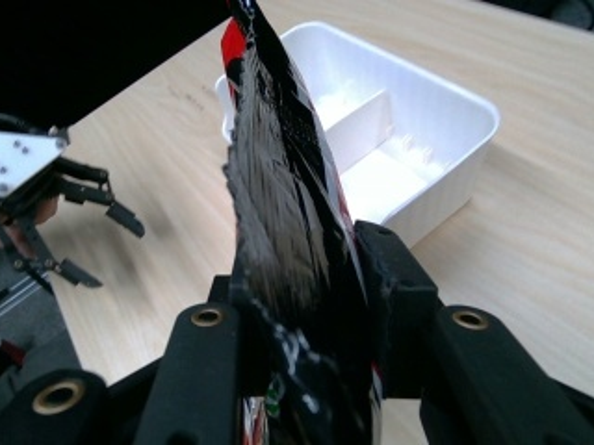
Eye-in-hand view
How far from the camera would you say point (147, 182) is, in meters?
0.475
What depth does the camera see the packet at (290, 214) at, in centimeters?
7.7
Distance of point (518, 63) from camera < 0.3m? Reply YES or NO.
NO
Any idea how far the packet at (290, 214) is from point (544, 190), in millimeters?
341
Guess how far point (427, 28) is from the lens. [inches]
19.7
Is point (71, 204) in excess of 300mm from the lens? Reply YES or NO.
YES
